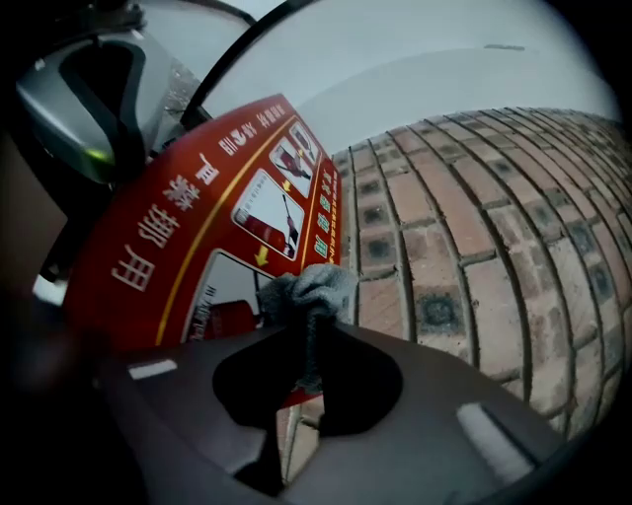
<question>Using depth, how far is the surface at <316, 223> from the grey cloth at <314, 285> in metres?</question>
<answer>approximately 0.079m</answer>
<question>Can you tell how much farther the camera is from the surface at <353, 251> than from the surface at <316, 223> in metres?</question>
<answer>approximately 0.044m</answer>
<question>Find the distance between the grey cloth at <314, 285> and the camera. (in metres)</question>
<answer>approximately 0.115m</answer>
